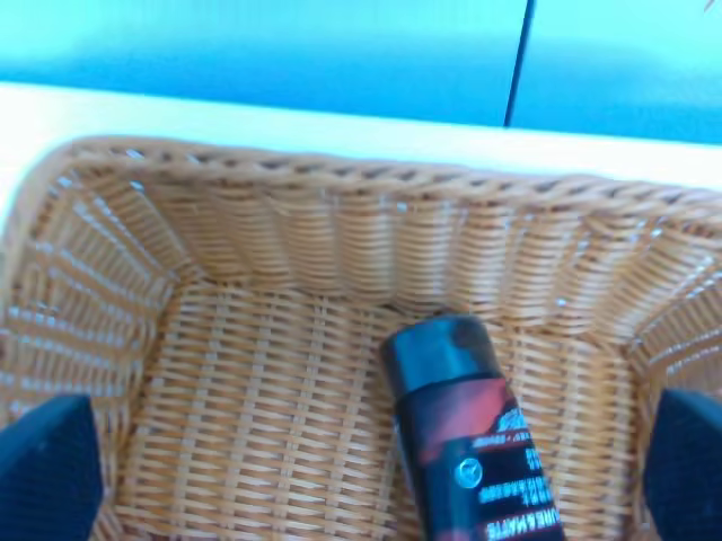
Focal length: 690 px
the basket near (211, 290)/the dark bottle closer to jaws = The dark bottle
